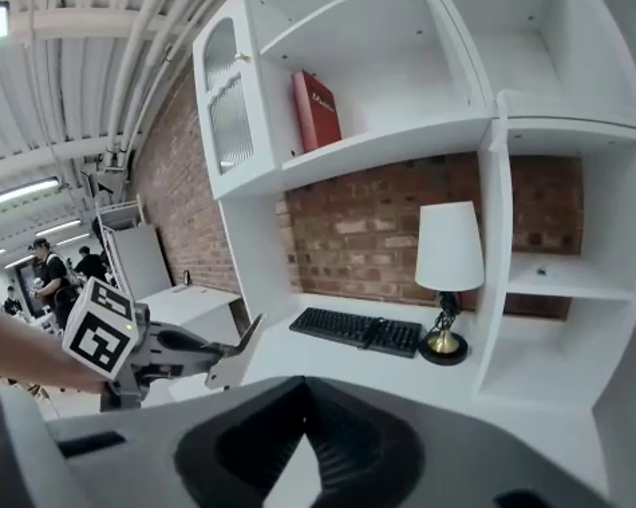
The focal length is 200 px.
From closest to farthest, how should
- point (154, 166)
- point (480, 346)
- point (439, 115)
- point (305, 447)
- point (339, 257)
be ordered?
point (439, 115)
point (305, 447)
point (480, 346)
point (339, 257)
point (154, 166)

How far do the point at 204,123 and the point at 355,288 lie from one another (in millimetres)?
776

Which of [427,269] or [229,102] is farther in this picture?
[229,102]

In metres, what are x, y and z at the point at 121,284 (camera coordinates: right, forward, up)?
(-2.204, 1.707, -0.274)

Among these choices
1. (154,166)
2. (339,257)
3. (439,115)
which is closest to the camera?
(439,115)

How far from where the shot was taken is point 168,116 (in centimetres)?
133.3

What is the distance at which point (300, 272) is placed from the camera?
90.7cm

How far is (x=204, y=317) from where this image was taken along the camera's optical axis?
1041mm

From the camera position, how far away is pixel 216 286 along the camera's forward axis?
1469mm

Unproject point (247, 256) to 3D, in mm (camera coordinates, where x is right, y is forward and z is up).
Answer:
(-248, 689, -4)

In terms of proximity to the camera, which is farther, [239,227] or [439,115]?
[239,227]

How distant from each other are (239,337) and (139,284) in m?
1.591

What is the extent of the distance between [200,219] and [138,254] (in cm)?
125.0

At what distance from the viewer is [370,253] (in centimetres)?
69.9

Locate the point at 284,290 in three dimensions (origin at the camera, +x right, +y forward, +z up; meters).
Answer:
(-0.141, 0.832, -0.153)

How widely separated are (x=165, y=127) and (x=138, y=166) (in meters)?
1.252

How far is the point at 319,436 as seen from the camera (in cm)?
8.0

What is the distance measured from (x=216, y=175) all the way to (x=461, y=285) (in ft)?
2.275

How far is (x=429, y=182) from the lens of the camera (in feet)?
1.768

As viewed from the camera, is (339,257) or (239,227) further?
(339,257)

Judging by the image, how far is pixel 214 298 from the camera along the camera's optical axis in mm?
1250

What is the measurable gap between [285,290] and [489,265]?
70.6 centimetres

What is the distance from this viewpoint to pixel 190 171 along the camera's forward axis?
127.3 centimetres
